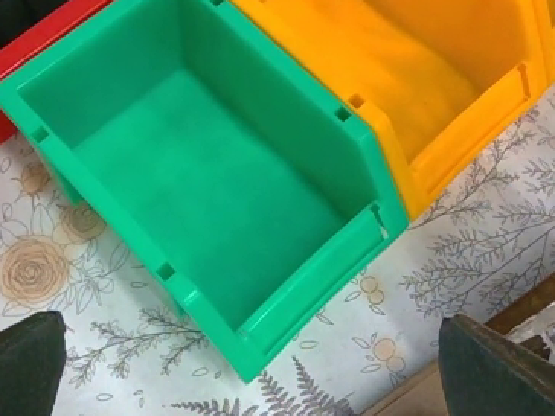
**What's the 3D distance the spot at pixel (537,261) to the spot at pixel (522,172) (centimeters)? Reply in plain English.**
5.5 cm or so.

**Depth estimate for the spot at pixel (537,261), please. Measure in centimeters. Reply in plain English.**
Approximately 37.6 cm.

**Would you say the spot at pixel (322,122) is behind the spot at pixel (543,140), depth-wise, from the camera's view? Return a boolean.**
False

